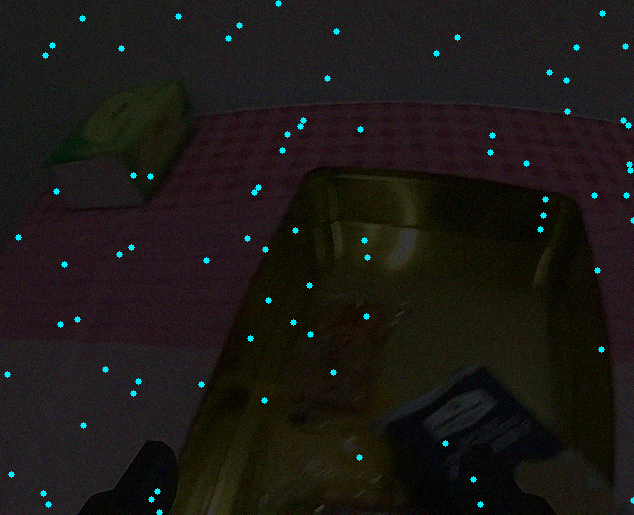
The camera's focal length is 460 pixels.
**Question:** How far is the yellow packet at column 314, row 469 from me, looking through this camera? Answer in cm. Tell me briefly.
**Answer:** Estimated at 18.6 cm.

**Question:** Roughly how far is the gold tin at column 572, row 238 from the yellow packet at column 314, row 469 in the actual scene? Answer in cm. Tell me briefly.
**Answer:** Estimated: 20.3 cm.

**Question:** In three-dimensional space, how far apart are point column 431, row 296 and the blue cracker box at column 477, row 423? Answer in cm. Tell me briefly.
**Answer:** Roughly 11.0 cm.

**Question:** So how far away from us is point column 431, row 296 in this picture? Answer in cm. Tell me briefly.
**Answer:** 26.8 cm.

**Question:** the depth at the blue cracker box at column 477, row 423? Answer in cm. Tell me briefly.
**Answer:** Its depth is about 16.8 cm.

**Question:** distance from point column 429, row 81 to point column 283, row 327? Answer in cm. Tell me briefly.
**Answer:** approx 30.8 cm

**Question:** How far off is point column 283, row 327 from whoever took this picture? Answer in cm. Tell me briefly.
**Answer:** Roughly 26.1 cm.

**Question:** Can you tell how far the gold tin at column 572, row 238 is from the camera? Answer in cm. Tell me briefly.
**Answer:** The depth is 25.1 cm.

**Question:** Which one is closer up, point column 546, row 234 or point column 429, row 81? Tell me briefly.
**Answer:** Point column 546, row 234 sits closer.

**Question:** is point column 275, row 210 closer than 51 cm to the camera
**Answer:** Yep

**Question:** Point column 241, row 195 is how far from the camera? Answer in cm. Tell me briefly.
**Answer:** Approximately 36.4 cm.

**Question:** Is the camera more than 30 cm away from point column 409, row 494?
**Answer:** Nope

